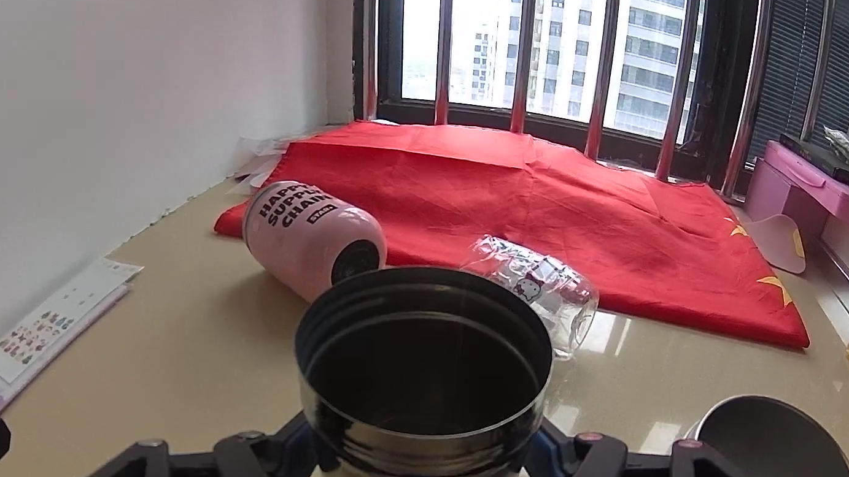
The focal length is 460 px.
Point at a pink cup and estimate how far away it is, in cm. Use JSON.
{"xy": [302, 233], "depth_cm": 31.7}
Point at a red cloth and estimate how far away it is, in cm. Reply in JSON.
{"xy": [666, 252], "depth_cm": 45.7}
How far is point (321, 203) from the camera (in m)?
0.331
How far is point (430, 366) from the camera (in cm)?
13.2
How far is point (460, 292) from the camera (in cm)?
12.1
